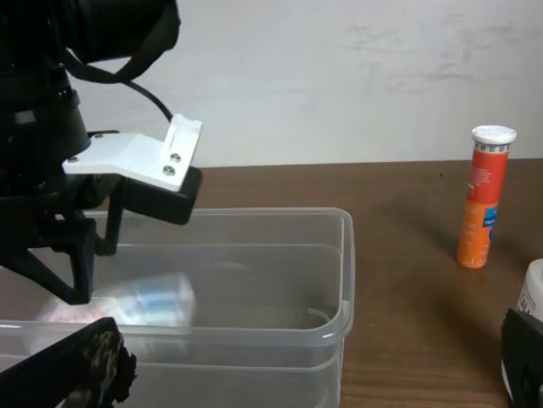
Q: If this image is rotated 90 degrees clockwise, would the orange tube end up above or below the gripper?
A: Below.
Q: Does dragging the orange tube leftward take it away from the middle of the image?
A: No.
